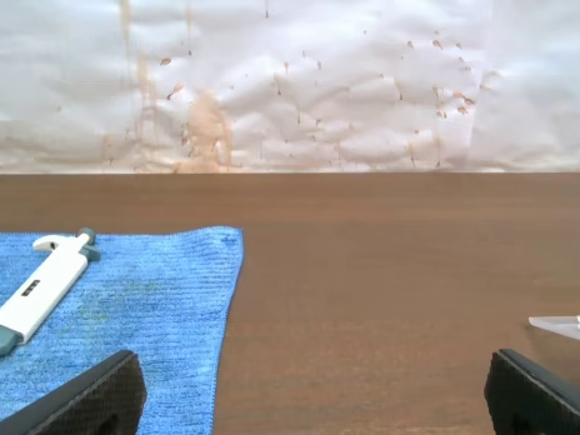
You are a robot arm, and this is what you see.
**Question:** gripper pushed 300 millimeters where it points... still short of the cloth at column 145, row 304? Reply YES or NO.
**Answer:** NO

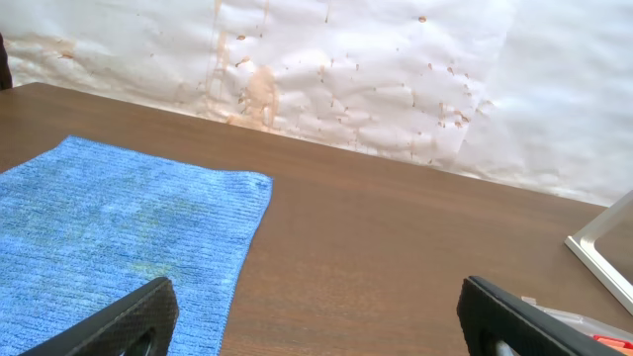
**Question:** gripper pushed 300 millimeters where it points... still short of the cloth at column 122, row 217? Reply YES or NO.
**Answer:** NO

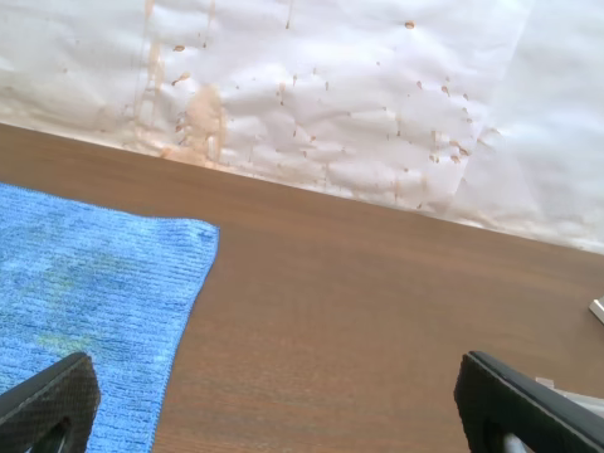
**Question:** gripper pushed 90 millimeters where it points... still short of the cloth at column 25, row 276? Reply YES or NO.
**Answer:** YES

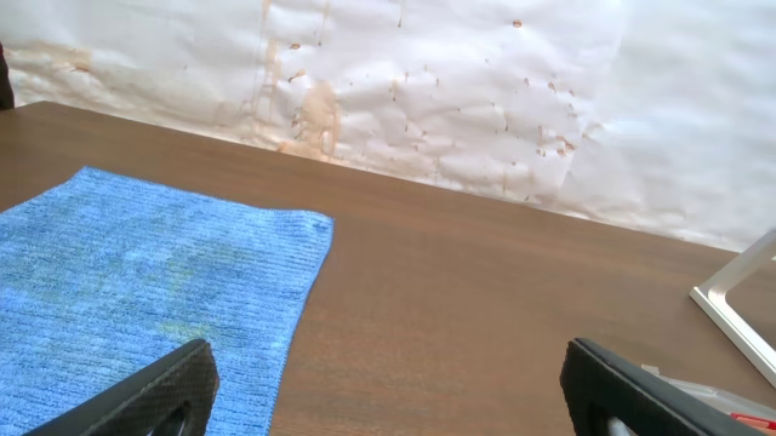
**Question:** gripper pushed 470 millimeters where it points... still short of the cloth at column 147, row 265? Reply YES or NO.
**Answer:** NO

